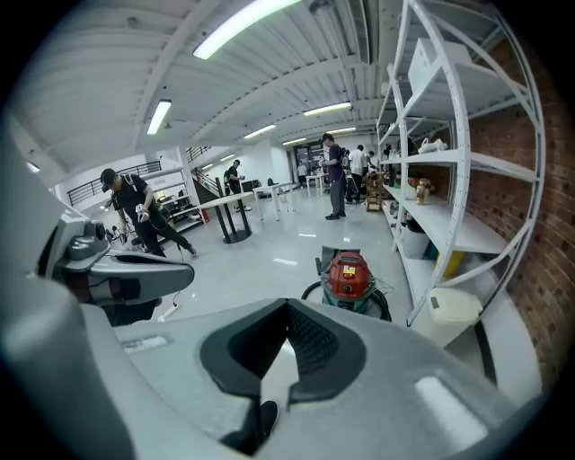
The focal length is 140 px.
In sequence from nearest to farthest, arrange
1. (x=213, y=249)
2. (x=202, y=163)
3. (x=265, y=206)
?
(x=213, y=249) < (x=265, y=206) < (x=202, y=163)

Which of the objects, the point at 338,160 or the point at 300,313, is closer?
the point at 300,313

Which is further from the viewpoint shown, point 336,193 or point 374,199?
point 374,199

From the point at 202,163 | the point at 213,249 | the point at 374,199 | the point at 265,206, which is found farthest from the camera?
the point at 202,163

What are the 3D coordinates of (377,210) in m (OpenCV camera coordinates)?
(1.899, -0.484, 2.601)

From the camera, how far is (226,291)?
124.0 cm

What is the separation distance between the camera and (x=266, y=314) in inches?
3.13

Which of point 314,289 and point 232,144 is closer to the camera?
point 314,289

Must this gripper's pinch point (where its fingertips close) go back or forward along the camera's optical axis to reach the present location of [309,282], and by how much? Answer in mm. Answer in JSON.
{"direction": "forward", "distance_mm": 1110}

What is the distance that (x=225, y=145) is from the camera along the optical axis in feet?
14.237

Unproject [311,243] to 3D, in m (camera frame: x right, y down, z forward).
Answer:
(0.307, 0.147, 1.854)

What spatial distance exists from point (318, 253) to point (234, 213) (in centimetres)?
343.2

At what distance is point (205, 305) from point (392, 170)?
4472mm

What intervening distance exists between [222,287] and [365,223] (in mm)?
2302

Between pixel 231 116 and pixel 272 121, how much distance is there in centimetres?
175.4

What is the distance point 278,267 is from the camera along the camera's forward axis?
1.501 metres

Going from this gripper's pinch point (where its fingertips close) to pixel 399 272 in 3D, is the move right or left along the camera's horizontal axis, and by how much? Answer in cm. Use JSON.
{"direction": "right", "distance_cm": 106.2}

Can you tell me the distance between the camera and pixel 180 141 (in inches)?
122.36

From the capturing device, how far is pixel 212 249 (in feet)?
7.081

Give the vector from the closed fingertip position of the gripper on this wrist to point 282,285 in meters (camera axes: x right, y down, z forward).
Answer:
(-0.054, 0.437, 1.130)

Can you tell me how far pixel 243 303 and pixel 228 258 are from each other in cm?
90.6

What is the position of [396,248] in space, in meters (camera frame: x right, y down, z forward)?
(1.255, 0.177, 1.346)

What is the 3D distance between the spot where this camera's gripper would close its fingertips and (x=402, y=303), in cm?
121.4

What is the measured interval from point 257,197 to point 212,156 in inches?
162.42

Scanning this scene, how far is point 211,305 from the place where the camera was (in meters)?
1.086

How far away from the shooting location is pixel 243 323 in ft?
0.213

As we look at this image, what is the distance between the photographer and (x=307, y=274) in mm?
1318
